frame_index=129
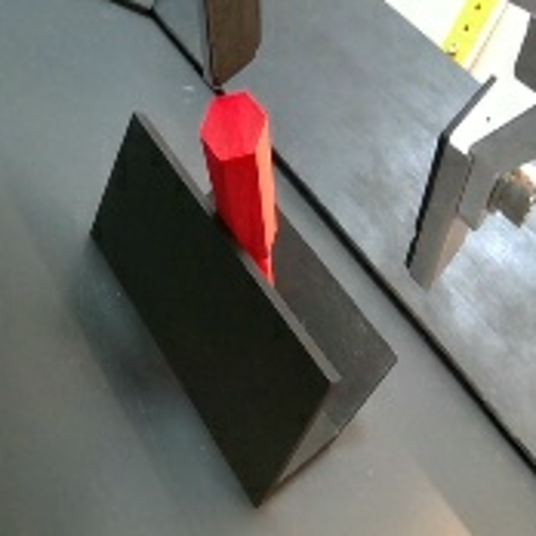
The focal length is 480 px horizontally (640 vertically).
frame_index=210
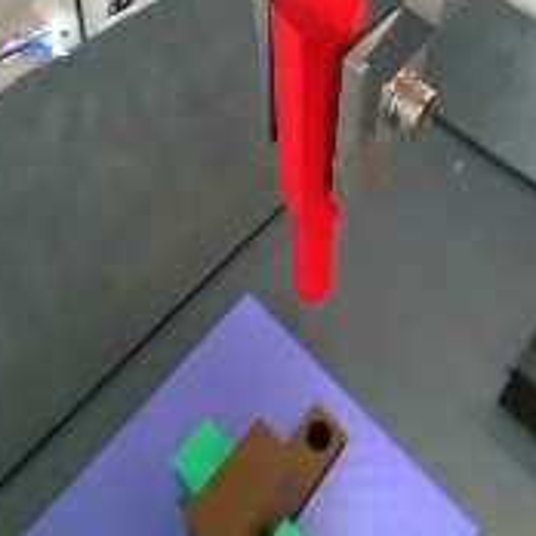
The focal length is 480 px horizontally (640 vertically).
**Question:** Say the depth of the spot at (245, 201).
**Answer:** 528 mm.

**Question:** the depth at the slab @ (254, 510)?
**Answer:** 266 mm.

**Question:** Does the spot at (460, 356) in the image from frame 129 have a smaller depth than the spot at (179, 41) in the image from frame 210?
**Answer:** Yes.

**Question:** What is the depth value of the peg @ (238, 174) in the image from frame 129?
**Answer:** 157 mm.

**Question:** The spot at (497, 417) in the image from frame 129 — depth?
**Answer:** 342 mm.

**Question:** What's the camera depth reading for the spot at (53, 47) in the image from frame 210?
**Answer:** 588 mm.

